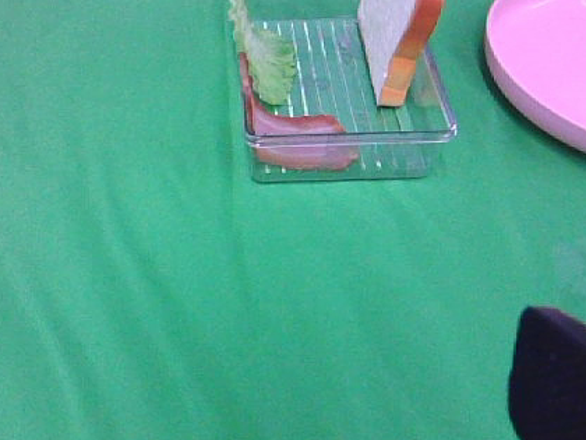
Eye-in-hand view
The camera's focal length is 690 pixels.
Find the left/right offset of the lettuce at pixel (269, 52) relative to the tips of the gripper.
Maybe 3 centimetres to the right.
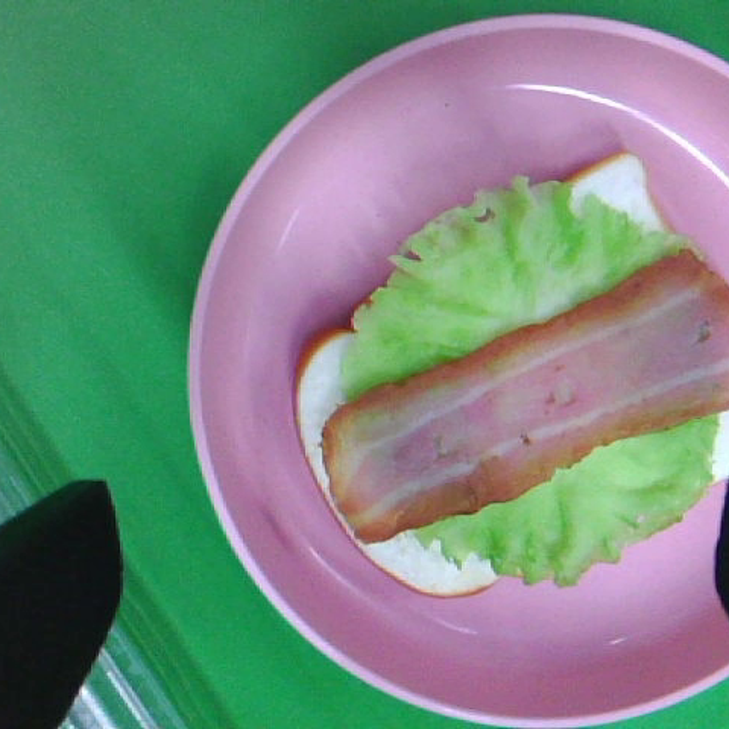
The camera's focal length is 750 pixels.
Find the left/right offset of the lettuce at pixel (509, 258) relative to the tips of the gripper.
Maybe 3 centimetres to the right.
